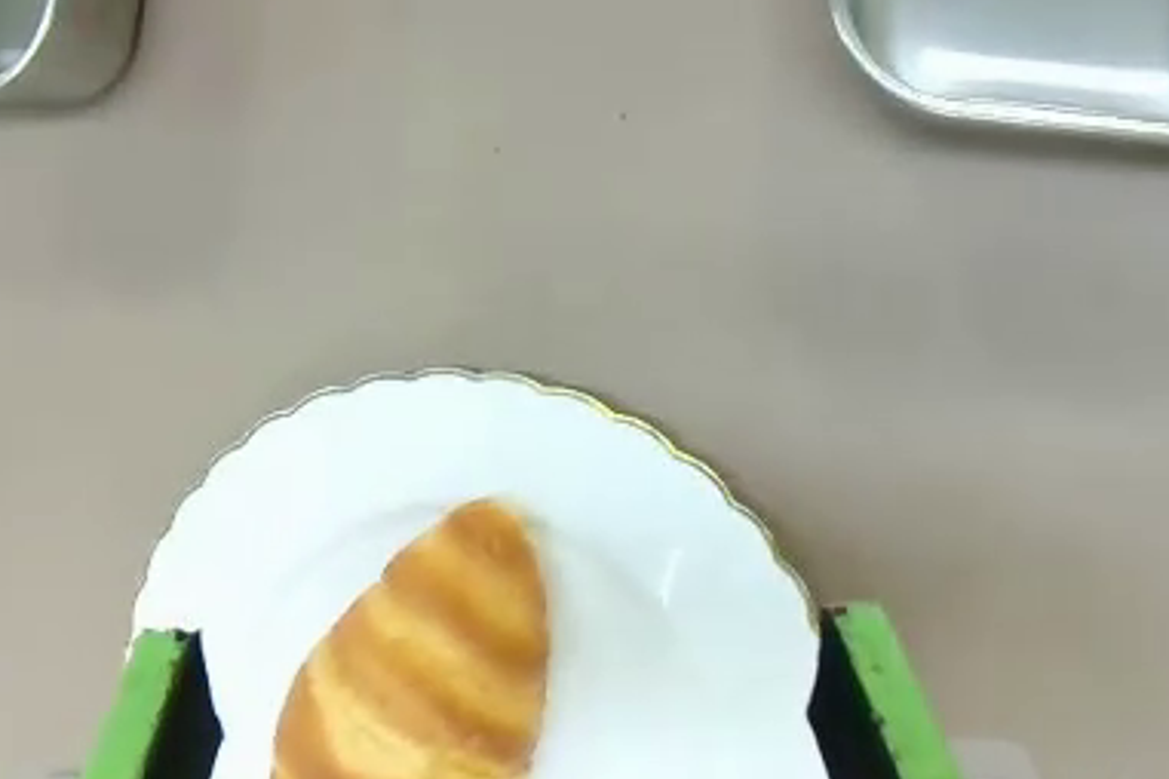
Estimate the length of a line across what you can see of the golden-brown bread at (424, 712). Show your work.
Actual size ≈ 6.8 cm
Edges: (288, 700), (538, 722)
Apparent size = √((538 − 288)² + (722 − 700)²) = 251 px
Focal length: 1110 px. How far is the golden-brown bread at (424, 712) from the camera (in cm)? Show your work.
Depth = focal length × actual size ÷ apparent size = 1110 × 6.8 ÷ 251 = 30.1 cm
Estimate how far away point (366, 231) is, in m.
0.33
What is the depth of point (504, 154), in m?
0.31
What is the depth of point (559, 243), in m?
0.31
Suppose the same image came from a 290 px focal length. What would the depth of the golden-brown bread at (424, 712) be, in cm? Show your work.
Depth = focal length × actual size ÷ apparent size = 290 × 6.8 ÷ 251 = 7.9 cm
